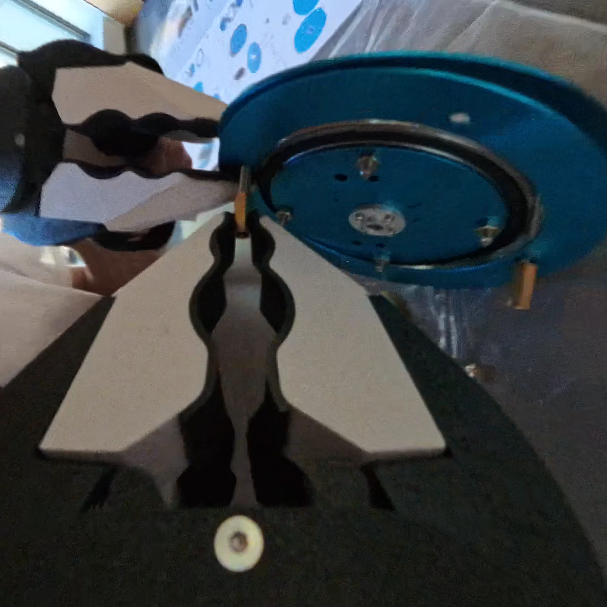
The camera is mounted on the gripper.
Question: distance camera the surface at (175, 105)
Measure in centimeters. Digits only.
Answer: 14.0

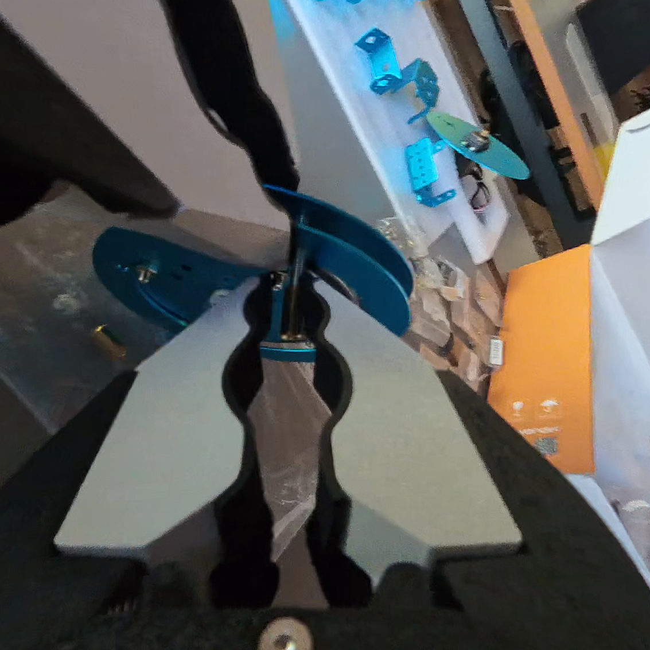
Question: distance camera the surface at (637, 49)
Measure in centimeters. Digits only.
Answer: 192.0

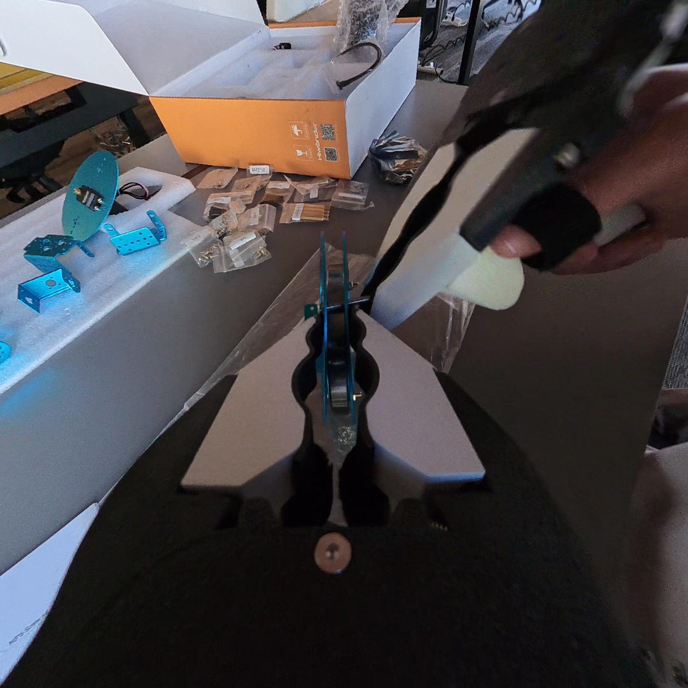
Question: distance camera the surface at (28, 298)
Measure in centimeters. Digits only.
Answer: 30.5

